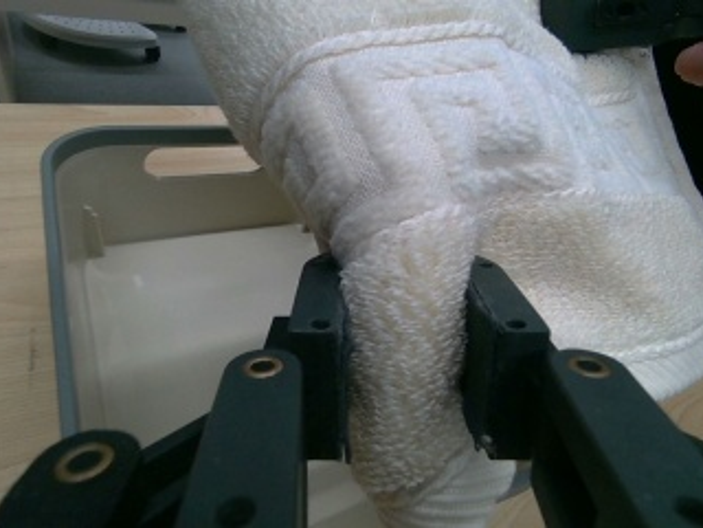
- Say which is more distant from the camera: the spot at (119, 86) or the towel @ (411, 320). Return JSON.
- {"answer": "spot at (119, 86)"}
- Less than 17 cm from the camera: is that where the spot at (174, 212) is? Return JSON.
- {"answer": false}
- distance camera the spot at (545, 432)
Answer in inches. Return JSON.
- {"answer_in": 2.9}
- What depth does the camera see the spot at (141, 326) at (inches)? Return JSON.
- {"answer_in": 11.4}
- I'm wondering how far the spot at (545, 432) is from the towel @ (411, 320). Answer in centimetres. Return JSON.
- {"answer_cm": 2.8}
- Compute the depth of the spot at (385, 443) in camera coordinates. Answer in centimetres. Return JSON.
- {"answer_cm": 8.9}
